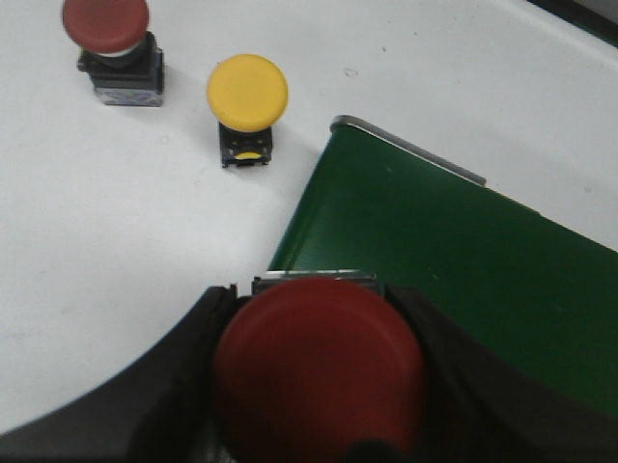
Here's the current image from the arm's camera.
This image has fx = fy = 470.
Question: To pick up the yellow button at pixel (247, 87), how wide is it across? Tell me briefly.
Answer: 3.7 cm or so.

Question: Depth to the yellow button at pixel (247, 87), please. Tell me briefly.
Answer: The camera is 22.4 cm from the yellow button at pixel (247, 87).

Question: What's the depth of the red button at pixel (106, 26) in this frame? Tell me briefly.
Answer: Looks like 21.9 cm.

